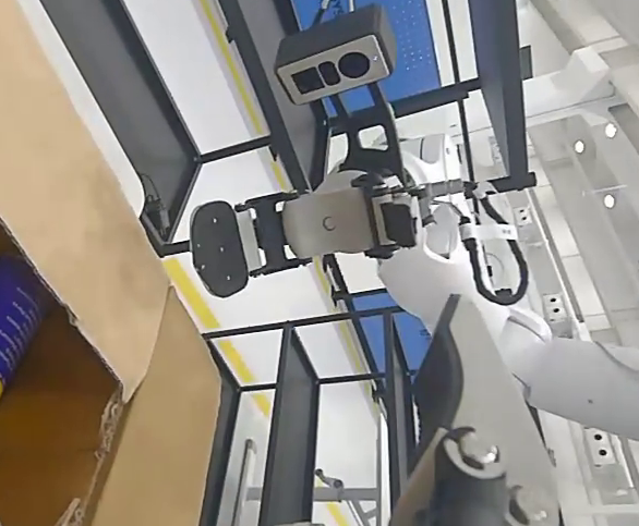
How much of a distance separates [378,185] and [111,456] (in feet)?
0.698

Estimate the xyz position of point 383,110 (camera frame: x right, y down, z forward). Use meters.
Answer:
(0.041, -0.101, 0.368)

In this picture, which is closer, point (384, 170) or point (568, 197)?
point (384, 170)

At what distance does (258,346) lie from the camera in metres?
2.544

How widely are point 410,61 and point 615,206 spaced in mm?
4248

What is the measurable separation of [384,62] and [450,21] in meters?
2.911

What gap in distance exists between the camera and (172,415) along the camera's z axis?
1.129 feet

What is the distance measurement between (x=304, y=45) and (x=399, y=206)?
11.4 cm

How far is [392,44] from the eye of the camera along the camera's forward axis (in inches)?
12.92

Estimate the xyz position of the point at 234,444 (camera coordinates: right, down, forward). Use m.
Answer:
(-0.339, 0.752, 2.117)

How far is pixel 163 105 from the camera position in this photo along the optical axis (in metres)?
1.216

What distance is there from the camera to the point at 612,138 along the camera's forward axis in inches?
250.61

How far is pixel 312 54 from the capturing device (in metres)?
0.316

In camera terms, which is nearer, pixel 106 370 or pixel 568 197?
pixel 106 370

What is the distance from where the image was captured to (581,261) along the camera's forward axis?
6.237m

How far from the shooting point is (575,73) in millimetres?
6024

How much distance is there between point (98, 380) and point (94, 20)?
3.185 feet

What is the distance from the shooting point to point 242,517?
2.005 m

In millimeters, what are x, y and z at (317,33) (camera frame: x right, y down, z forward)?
(-1, -138, 325)

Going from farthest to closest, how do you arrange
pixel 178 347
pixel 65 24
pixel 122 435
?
1. pixel 65 24
2. pixel 178 347
3. pixel 122 435

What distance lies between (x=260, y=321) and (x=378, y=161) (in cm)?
229.9

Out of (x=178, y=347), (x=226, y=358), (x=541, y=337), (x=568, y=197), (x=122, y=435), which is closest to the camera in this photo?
(x=122, y=435)
